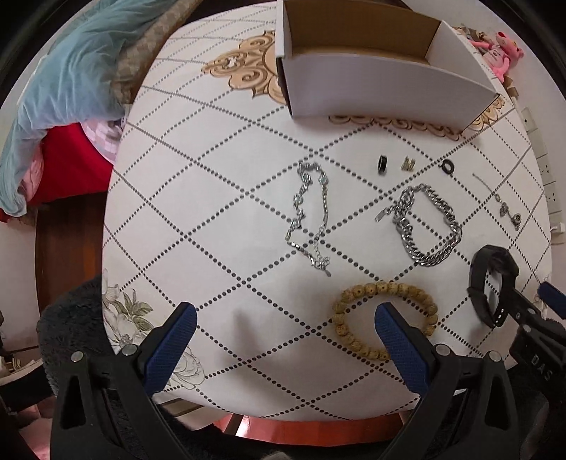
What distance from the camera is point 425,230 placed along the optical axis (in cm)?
13.8

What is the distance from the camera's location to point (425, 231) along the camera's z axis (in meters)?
0.138

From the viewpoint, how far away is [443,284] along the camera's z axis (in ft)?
0.434

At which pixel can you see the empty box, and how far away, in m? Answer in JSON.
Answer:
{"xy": [375, 88], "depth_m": 0.118}

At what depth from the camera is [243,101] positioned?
16.9 cm

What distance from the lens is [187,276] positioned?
0.160 m

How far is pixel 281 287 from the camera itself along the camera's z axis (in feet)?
0.490

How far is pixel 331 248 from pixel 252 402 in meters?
0.143

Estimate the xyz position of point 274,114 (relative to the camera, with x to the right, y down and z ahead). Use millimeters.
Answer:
(-8, -107, 163)

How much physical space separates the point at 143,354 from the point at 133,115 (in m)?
0.280

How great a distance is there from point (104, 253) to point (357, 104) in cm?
28.3

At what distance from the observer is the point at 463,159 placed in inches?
5.37

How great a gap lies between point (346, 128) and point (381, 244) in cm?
9.5

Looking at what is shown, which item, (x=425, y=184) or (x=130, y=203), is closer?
(x=425, y=184)

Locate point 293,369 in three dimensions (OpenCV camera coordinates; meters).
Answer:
(0.007, 0.097, 0.142)

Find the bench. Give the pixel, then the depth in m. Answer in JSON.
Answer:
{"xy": [212, 197], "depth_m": 0.163}

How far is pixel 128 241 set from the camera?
0.566ft

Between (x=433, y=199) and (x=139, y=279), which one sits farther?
(x=139, y=279)

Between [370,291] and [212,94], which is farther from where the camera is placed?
[212,94]
